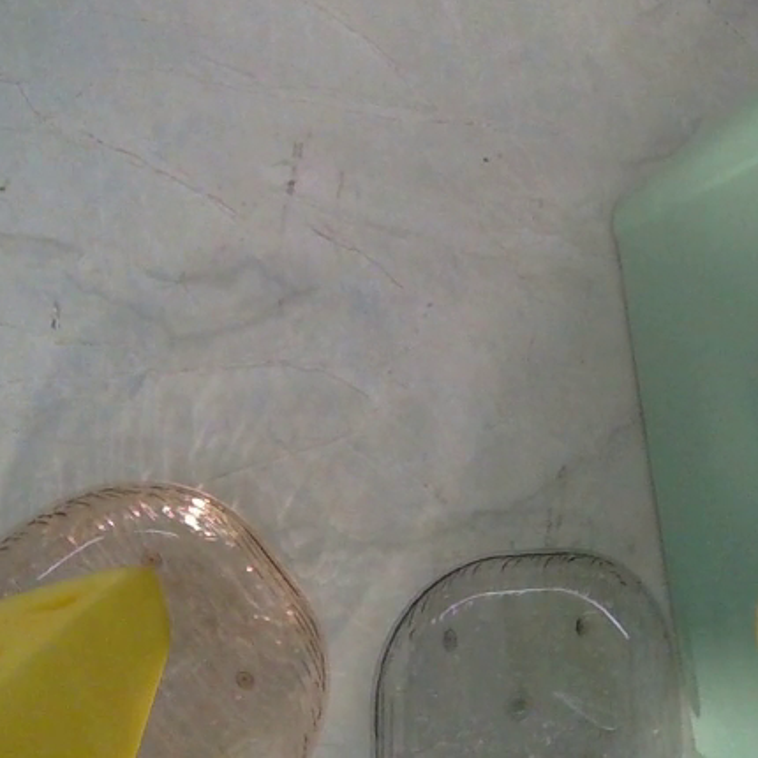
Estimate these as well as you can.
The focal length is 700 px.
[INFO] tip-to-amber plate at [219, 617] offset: Left by 9.8 cm, down by 15.7 cm, forward by 13.7 cm.
